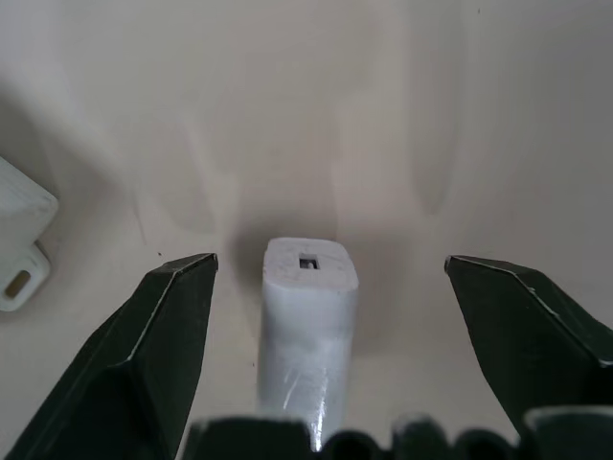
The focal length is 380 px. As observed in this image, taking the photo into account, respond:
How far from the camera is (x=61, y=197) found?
10.8cm

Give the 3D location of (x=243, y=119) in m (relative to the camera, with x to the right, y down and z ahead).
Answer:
(-0.017, -0.031, 0.107)

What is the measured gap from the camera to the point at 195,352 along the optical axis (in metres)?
0.083

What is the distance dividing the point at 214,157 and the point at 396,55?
0.059 m

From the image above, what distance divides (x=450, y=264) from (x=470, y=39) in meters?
0.065

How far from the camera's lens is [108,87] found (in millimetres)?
102

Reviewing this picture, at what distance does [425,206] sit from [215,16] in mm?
81

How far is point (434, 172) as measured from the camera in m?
0.116

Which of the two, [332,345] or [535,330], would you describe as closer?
[535,330]

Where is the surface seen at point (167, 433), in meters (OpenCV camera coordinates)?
(-0.024, 0.037, 0.067)

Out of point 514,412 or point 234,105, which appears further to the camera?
point 234,105

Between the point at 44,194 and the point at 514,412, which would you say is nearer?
the point at 514,412

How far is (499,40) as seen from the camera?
0.108 metres

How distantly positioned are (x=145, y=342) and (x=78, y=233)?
0.066 metres

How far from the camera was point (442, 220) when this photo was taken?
12.0 centimetres

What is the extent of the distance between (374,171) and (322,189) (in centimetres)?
1.6

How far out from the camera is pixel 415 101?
109mm

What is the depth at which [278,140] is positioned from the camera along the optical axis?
4.31 inches

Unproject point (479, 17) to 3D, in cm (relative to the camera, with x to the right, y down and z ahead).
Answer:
(5.0, -6.0, 10.6)

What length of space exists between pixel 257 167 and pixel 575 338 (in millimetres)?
85

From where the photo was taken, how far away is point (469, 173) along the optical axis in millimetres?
118
